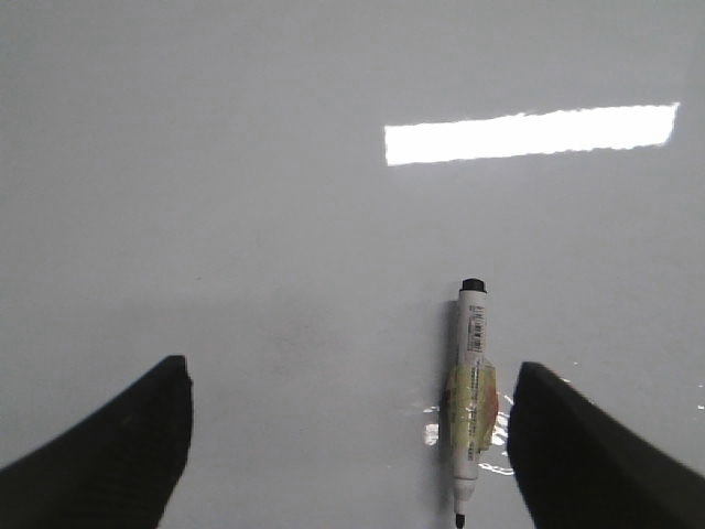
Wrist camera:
**If I wanted my jaws lined up with the marker at x=474, y=405, how far would I slide sideways?
[a] right: 6.7 centimetres [b] left: 6.7 centimetres**
a

**How far to go forward till I'm level with the marker at x=474, y=405?
[a] 8.4 centimetres [b] 14.4 centimetres**
b

